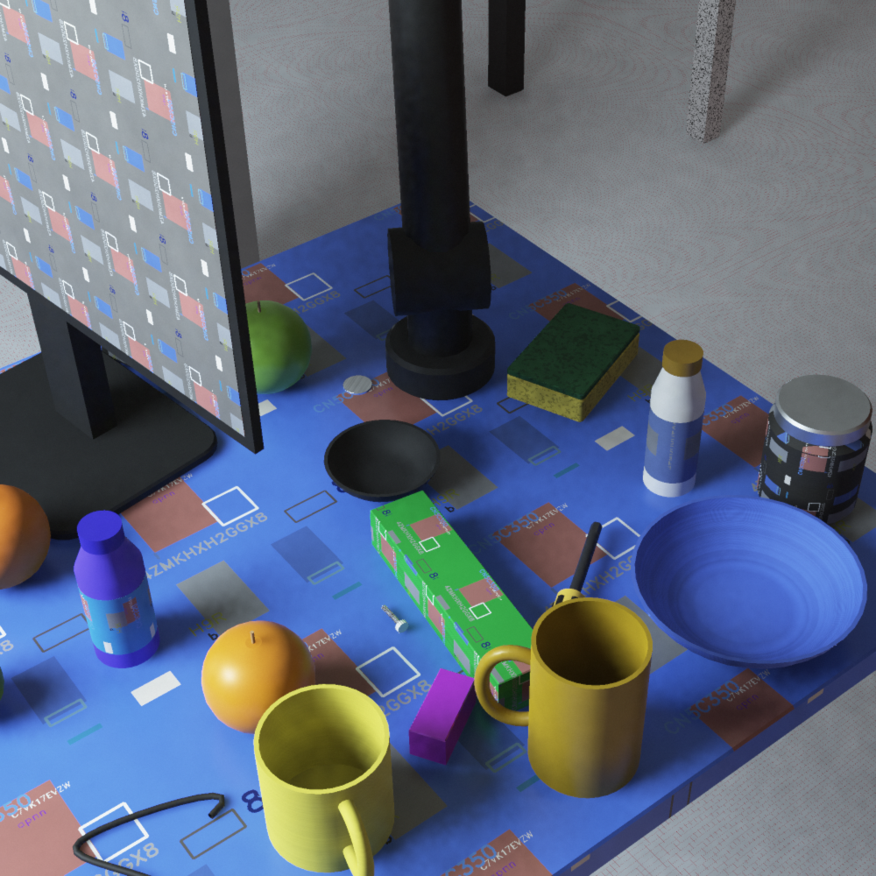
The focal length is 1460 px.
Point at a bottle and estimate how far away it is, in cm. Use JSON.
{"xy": [675, 420], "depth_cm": 112.7}
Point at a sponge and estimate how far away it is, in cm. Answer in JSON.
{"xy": [573, 362], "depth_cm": 126.4}
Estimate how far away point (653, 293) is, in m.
2.887
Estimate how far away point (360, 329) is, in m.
1.359
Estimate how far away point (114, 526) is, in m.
0.993
